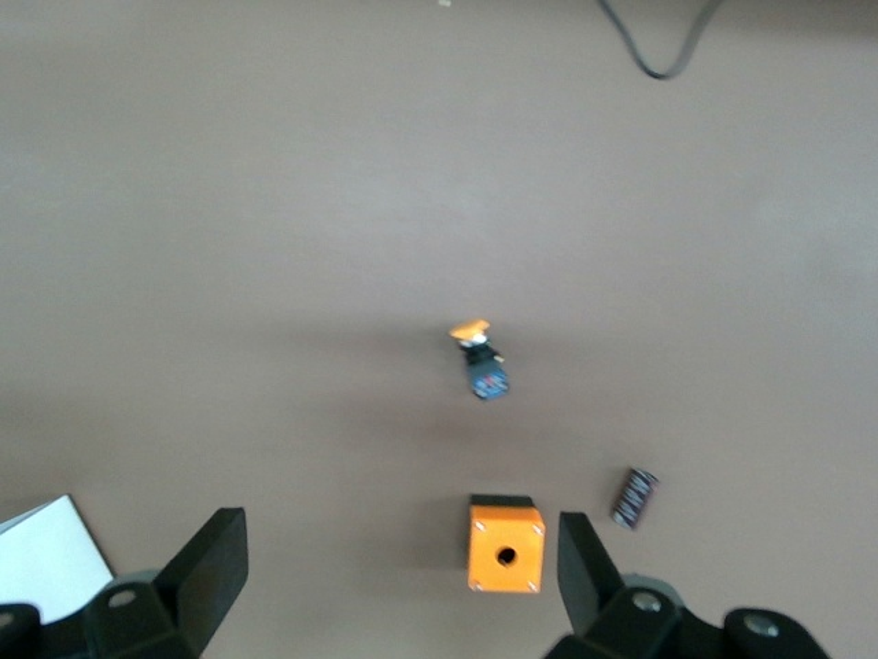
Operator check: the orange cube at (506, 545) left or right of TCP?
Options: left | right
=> right
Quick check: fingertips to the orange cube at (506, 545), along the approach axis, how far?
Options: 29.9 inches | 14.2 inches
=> 14.2 inches
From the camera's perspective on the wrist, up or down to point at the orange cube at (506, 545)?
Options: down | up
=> down
